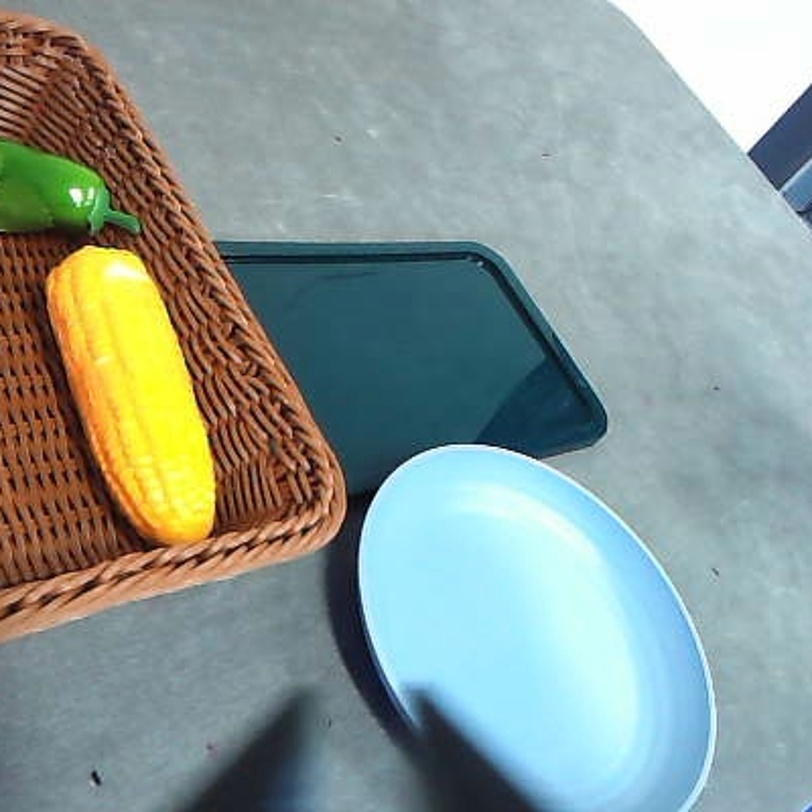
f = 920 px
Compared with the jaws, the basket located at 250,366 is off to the left.
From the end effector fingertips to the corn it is 0.25 meters.
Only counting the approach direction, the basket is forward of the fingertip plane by 0.27 meters.
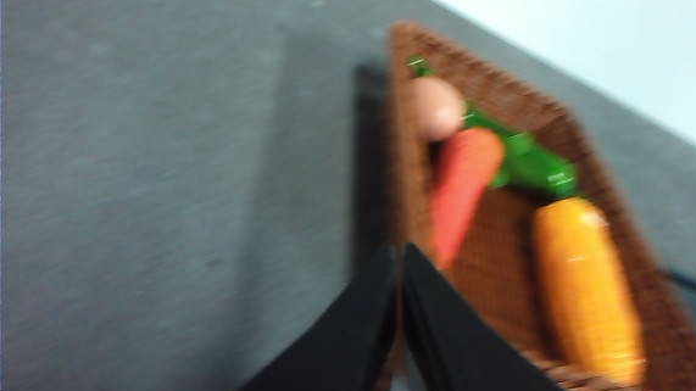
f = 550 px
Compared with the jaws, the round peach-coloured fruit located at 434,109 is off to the right.
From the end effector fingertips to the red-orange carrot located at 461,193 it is 0.21 meters.
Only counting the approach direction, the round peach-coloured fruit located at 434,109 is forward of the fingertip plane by 0.27 meters.
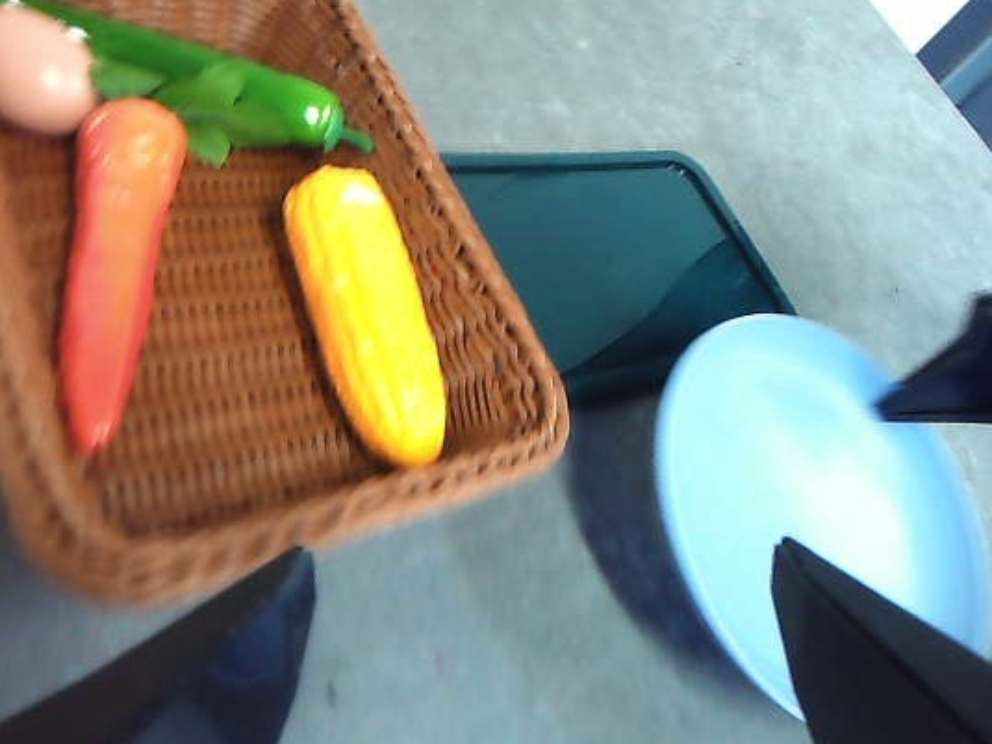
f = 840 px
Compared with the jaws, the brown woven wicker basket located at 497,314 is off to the left.
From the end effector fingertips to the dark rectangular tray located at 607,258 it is 0.40 meters.
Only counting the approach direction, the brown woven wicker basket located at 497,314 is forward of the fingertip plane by 0.24 meters.
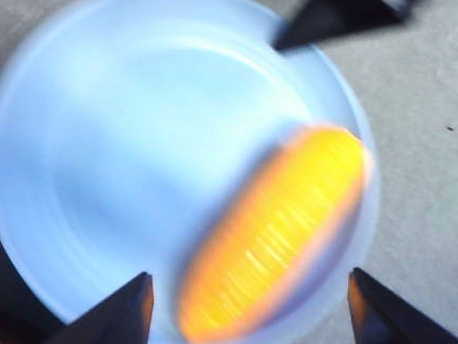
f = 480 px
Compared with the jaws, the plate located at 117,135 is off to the left.
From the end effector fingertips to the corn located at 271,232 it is 0.14 meters.
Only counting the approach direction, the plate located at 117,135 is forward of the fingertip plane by 0.16 meters.
